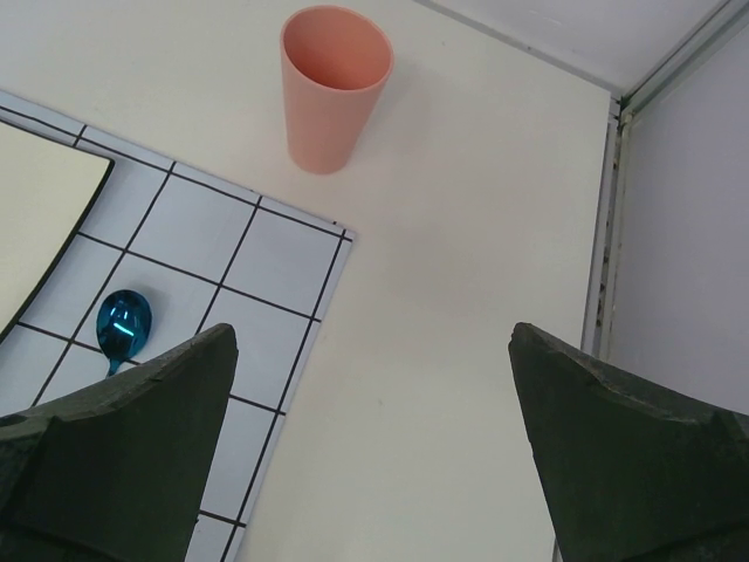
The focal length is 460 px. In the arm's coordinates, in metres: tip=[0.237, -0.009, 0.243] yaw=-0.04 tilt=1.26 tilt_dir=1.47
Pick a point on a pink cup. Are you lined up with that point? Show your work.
Pink cup: pixel (336, 55)
Spot straight below the gripper: (315, 406)
Gap right in the picture ≈ -0.001 m
Gap up in the picture ≈ 0.283 m
Picture right, in the arm's axes = (cos(yaw), sin(yaw)) = (cos(-0.04), sin(-0.04)) = (0.999, -0.040)
Picture up, in the arm's axes = (-sin(yaw), cos(yaw)) = (0.040, 0.999)
Move = gap right * picture right + gap up * picture up = -0.001 * (0.999, -0.040) + 0.283 * (0.040, 0.999) = (0.010, 0.283) m
New position = tip + move = (0.237, -0.009) + (0.010, 0.283) = (0.247, 0.274) m
Length of the move = sqrt(0.010^2 + 0.283^2) = 0.283 m
Lined up (within 0.02 m)? 0.283 >= 0.02, so no
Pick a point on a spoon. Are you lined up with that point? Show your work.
Spoon: pixel (123, 319)
Spot straight below the gripper: (315, 406)
Gap right in the picture ≈ -0.146 m
Gap up in the picture ≈ 0.057 m
Picture right, in the arm's axes = (cos(yaw), sin(yaw)) = (cos(-0.04), sin(-0.04)) = (0.999, -0.040)
Picture up, in the arm's axes = (-sin(yaw), cos(yaw)) = (0.040, 0.999)
Move = gap right * picture right + gap up * picture up = -0.146 * (0.999, -0.040) + 0.057 * (0.040, 0.999) = (-0.144, 0.063) m
New position = tip + move = (0.237, -0.009) + (-0.144, 0.063) = (0.093, 0.054) m
Length of the move = sqrt((-0.144)^2 + 0.063^2) = 0.157 m
Lined up (within 0.02 m)? 0.157 >= 0.02, so no
